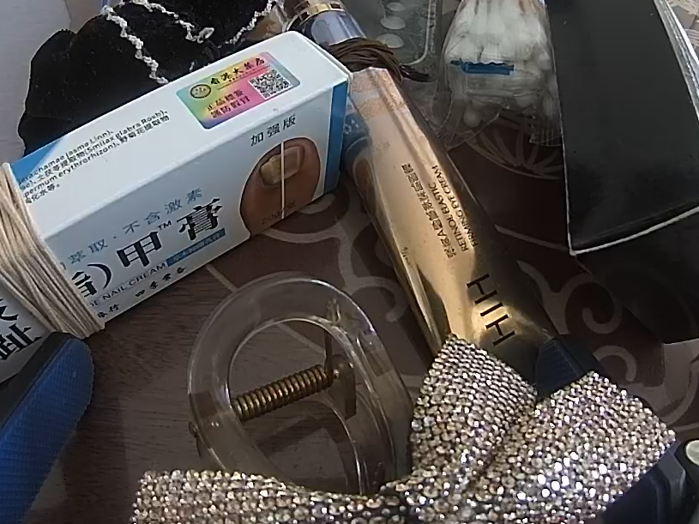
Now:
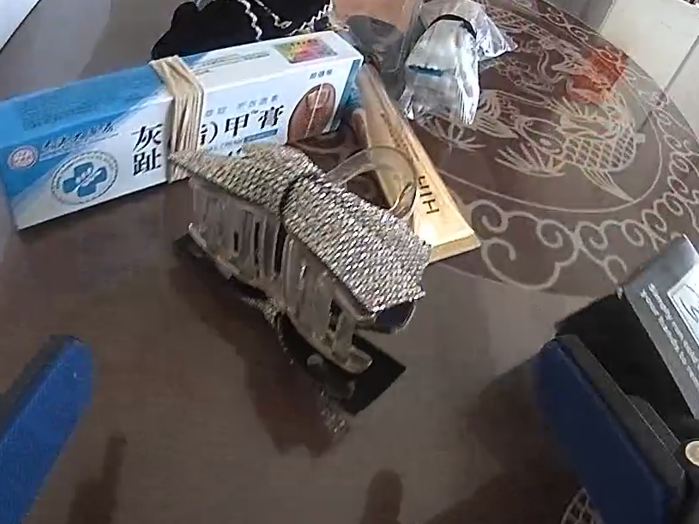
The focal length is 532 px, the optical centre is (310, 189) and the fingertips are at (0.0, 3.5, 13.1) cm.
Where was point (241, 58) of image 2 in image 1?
[116, 139]
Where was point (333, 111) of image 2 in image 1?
[320, 169]
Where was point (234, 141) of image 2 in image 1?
[149, 270]
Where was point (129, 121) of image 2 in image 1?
out of view
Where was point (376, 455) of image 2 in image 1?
out of view
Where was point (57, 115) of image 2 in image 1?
out of view
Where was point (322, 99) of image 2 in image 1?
[292, 163]
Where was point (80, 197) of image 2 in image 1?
out of view
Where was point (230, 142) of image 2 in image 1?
[142, 275]
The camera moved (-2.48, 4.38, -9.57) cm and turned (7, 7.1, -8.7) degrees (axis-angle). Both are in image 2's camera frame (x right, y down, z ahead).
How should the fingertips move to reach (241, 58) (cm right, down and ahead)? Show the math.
In image 1: (116, 139)
Lens distortion: small
With the camera's turn undone = (116, 139) rotated by (-7, -7.1, 8.7) degrees = (45, 168)
Shift in x = 45 - 241 = -196 px
Pixels from centre = 45 - 310 = -265 px
Depth = (focal length · move right - pixels from centre · move ahead) / shift = (532 · (-2.48) - (-265) · (-9.57)) / (-196) = (-1319.36 - 2536.05) / (-196) = -3855.41 / (-196) = 19.7 cm
Right of the camera ≈ -2.6 cm
Down from the camera ≈ -5.0 cm
From the fingertips = (right, down, depth) - fingertips = (-2.6, -5.0, 19.7) - (0.0, 3.5, 13.1) = (-2.6, -8.5, 6.6) cm
Between the fingers? no
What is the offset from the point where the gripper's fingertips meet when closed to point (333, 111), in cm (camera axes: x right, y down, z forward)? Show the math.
In image 1: (320, 169)
Lens distortion: small
With the camera's turn undone = (320, 169) rotated by (-7, -7.1, 8.7) degrees = (252, 231)
Shift in y = 231 - 111 = 120 px
Pixels from centre = 231 - 189 = 42 px
Depth = (focal length · move down - pixels from centre · move ahead) / shift = (532 · 4.38 - 42 · (-9.57)) / 120 = (2330.16 - (-401.94)) / 120 = 2732.1 / 120 = 22.8 cm
Right of the camera = (x - centre x) · depth / focal length = (333 - 310) · 22.8 / 532 = 1.0 cm
Down from the camera = (y - centre y) · depth / focal length = (111 - 189) · 22.8 / 532 = -3.3 cm
From the fingertips = (right, down, depth) - fingertips = (1.0, -3.3, 22.8) - (0.0, 3.5, 13.1) = (1.0, -6.8, 9.7) cm
Between the fingers? no
